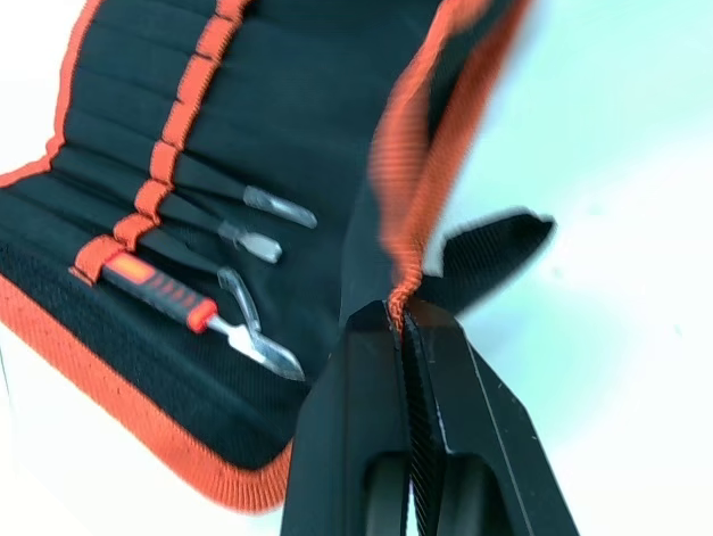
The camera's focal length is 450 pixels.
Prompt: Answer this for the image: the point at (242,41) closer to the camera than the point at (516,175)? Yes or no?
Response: no

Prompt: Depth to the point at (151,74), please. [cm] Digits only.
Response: 16.6

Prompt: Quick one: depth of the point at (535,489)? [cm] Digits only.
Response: 5.4

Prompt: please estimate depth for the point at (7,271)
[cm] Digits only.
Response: 14.9

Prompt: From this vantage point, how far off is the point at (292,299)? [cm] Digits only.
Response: 13.8

